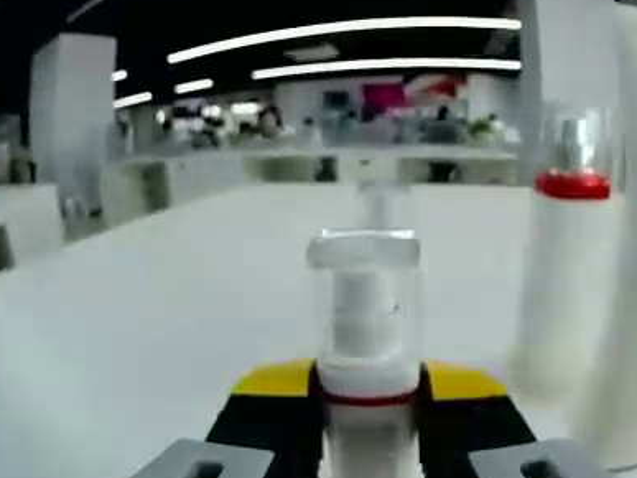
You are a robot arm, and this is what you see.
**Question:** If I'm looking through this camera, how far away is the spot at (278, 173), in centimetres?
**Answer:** 299.7 cm.

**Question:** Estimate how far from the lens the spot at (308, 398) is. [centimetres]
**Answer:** 8.8 cm.

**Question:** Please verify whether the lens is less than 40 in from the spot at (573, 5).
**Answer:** No.

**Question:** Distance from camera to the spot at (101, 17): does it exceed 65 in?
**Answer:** Yes.

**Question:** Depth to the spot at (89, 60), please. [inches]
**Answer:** 137.3 in.

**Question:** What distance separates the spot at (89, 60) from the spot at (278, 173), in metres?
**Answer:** 3.325 m.

